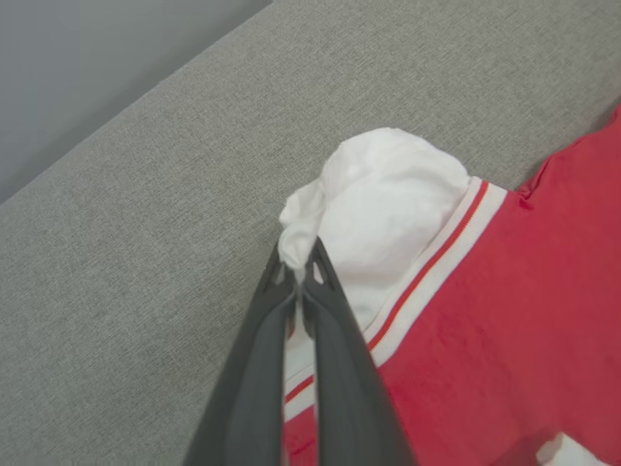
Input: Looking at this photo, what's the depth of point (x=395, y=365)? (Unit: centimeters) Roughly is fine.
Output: approx. 16 cm
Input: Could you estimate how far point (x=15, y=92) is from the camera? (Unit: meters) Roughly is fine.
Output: approx. 0.32 m
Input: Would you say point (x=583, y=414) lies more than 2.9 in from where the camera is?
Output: yep
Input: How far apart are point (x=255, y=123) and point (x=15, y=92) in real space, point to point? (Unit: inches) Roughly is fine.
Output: approx. 13 in
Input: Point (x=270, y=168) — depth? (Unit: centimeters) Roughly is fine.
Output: approx. 19 cm
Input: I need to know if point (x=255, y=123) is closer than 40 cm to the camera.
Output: yep
